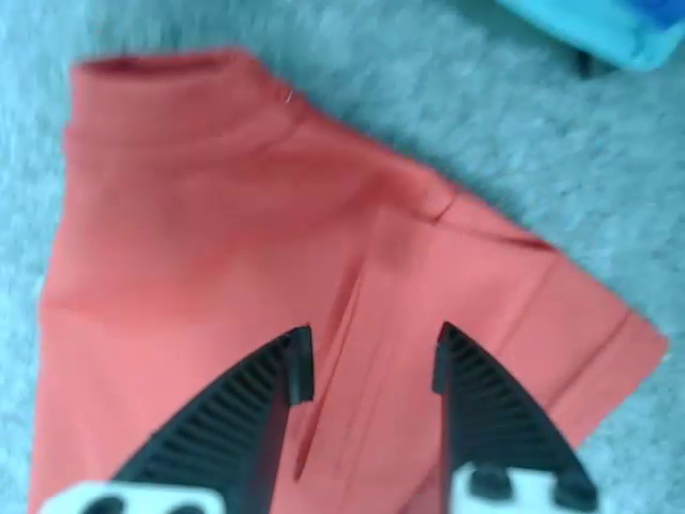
How far apart are the point at (301, 28) and the point at (161, 315) in real space, point to point in centimetres? Round it. 11 cm
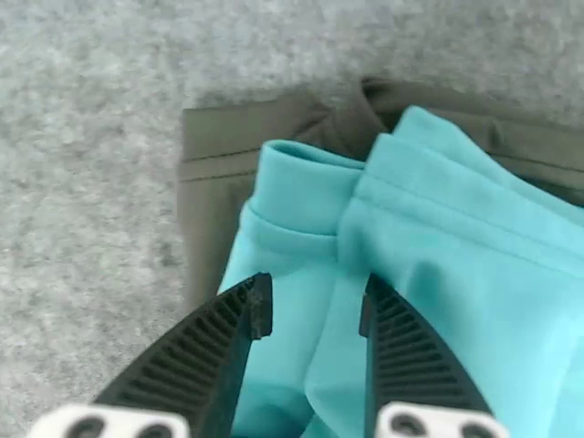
How far apart are the point at (557, 134) and the point at (127, 338) in real space, point to point in centimetres? Round it. 18 cm
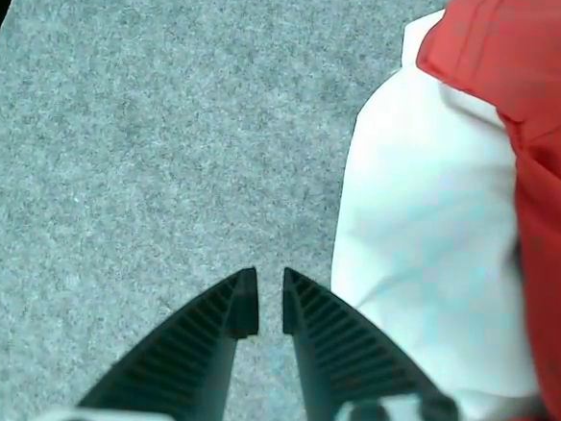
How far apart are the point at (33, 40) and the white shirt seen at (429, 262) in real space, point to point in centimetres? Round it. 24 cm
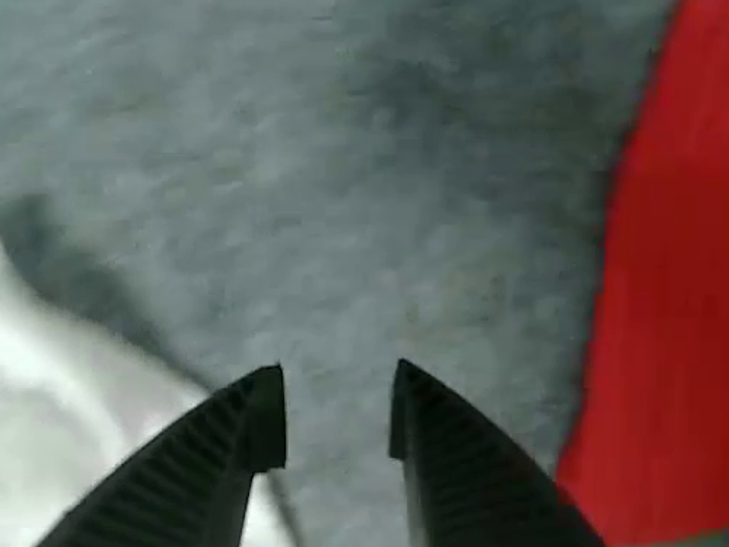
How far apart are the red shirt seen at (699, 288) and the point at (400, 283) in real space, point to point in centimetres? Round it. 9 cm
